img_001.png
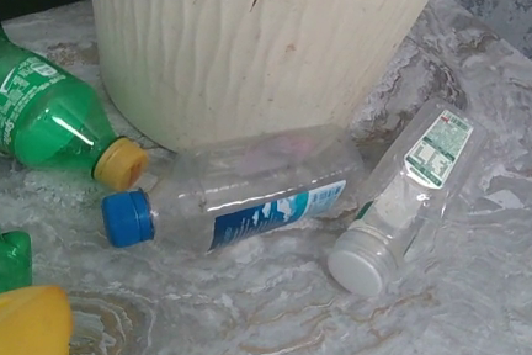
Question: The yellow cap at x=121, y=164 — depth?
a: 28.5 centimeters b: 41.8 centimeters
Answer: a: 28.5 centimeters

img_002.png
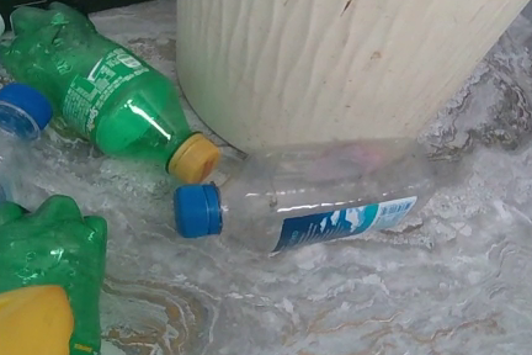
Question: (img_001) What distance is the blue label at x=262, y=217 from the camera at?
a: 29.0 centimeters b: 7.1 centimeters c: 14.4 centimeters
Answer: a: 29.0 centimeters

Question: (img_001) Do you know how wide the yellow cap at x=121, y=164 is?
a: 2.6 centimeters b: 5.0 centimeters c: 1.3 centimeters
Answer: a: 2.6 centimeters

